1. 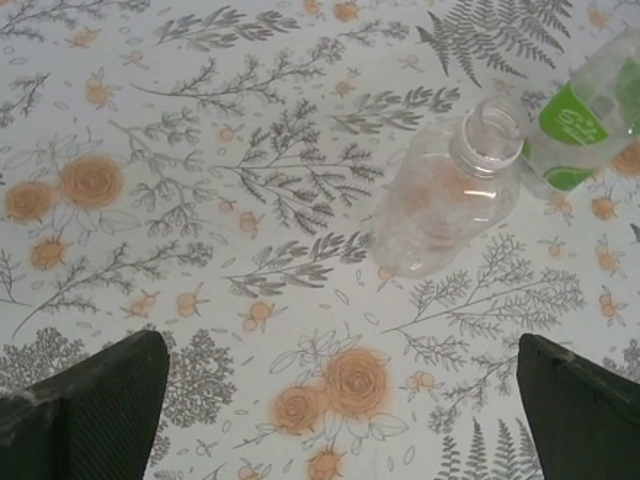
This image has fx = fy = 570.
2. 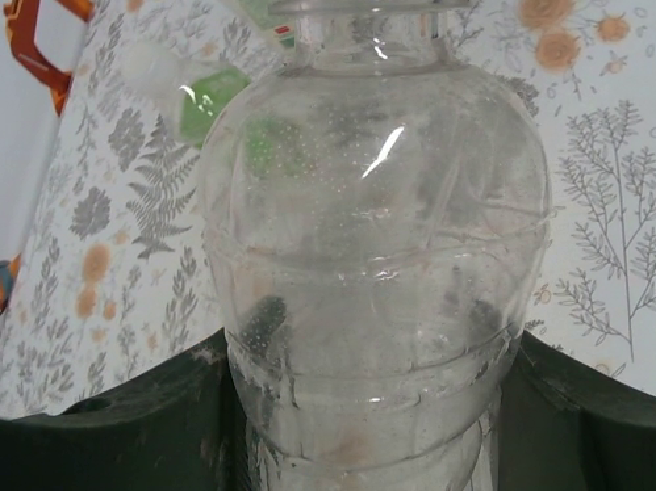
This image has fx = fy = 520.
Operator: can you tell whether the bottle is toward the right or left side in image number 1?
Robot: right
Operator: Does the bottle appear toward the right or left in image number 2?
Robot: left
